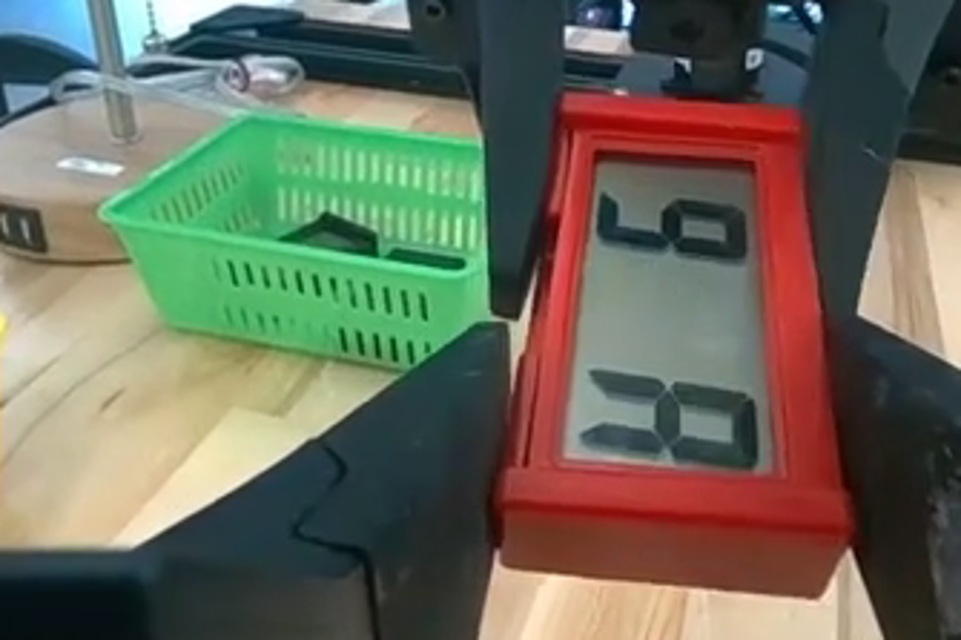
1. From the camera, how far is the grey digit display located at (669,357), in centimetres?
Roughly 10.4 cm.
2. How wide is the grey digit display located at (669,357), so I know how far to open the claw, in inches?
0.9 in, roughly.
